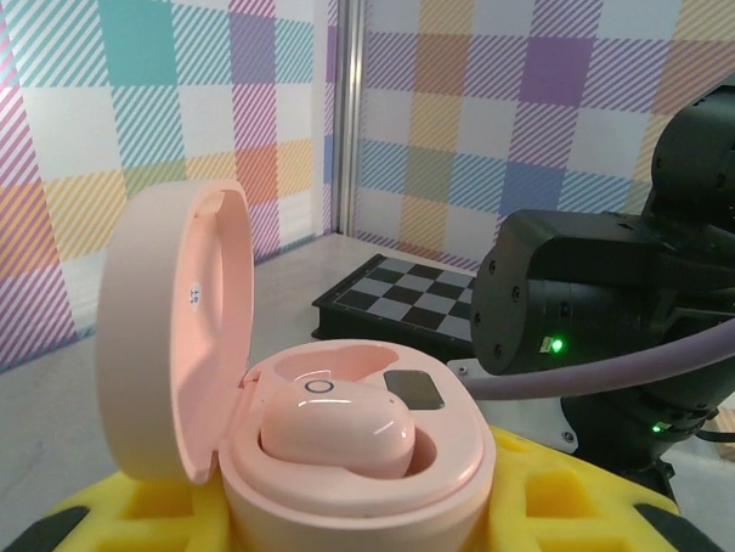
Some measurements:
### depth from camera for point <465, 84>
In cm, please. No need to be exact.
About 75 cm from the camera.

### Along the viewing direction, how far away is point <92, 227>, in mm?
I'd estimate 523 mm.

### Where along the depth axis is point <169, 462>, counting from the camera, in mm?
Roughly 53 mm from the viewpoint.

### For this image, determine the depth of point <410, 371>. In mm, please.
87 mm or so.

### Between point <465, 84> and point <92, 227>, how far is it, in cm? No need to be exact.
About 57 cm, straight-line.

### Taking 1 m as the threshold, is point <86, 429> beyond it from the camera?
No.

